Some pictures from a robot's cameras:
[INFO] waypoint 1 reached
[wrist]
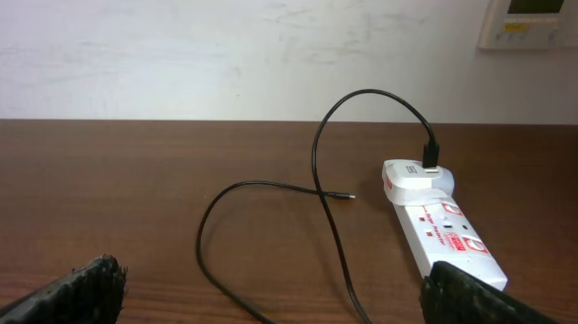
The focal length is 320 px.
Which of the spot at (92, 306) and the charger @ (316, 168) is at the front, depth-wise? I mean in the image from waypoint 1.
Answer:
spot at (92, 306)
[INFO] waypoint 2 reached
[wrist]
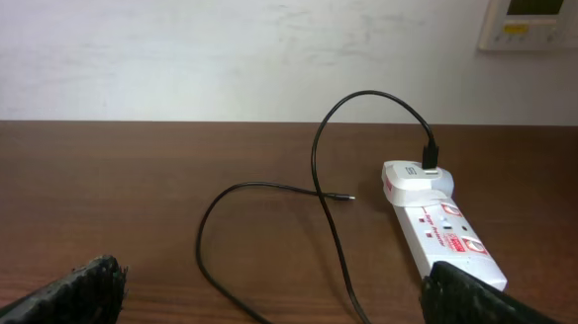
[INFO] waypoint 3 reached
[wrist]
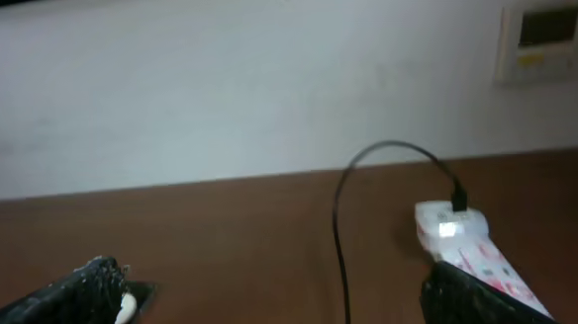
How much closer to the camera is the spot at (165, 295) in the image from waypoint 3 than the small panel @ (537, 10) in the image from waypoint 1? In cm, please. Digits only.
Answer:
12.6
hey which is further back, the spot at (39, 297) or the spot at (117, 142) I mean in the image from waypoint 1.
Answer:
spot at (117, 142)
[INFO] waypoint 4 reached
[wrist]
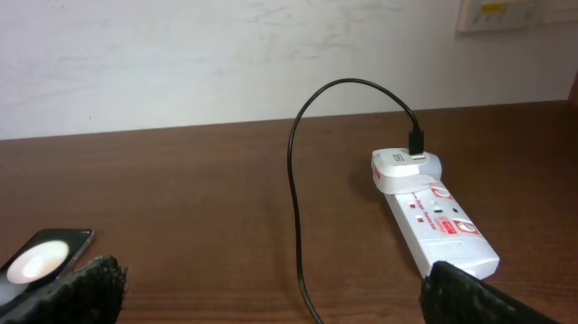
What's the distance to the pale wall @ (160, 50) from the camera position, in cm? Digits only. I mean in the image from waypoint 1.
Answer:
55.6
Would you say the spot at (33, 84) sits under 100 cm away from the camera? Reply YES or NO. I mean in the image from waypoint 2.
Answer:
YES
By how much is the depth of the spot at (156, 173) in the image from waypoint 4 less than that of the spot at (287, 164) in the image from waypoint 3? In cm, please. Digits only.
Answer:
17.7
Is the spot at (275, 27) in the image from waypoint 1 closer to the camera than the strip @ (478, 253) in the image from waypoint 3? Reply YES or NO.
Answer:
NO
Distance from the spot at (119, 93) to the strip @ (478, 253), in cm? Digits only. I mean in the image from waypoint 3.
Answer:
63.5
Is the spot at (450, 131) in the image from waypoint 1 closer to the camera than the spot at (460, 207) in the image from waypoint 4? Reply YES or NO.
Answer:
NO
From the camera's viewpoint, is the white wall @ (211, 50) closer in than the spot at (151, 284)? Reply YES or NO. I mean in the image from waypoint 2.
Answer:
NO
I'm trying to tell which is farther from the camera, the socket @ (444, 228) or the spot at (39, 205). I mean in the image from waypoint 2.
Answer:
spot at (39, 205)
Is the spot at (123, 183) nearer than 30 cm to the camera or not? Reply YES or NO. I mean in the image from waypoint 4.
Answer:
NO
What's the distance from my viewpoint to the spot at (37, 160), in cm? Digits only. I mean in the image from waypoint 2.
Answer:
49.0
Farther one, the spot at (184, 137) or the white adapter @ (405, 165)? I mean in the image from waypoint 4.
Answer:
spot at (184, 137)
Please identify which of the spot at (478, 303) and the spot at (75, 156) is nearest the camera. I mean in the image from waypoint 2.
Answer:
spot at (478, 303)
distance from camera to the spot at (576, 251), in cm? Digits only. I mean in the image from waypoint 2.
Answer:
34.4
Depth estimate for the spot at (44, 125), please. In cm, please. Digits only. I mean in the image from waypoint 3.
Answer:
63.8
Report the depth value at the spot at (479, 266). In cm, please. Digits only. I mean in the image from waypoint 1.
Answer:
29.1
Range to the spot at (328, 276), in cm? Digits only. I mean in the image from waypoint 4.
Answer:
30.3
